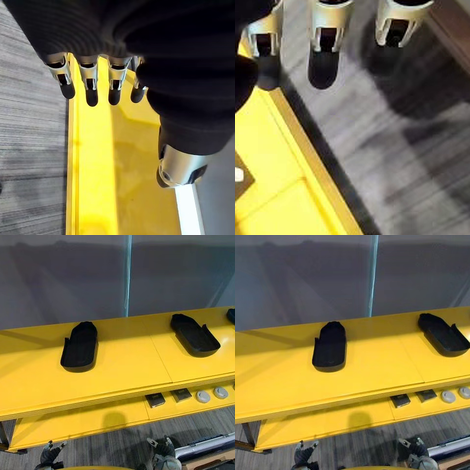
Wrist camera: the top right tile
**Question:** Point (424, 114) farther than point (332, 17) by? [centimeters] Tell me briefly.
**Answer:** By about 49.7 centimeters.

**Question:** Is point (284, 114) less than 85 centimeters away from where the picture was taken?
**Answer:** yes

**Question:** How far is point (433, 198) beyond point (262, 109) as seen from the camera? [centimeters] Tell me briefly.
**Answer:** Estimated 13.4 centimeters.

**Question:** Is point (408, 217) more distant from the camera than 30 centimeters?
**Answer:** yes

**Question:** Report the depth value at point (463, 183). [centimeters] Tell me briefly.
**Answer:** About 61.7 centimeters from the camera.

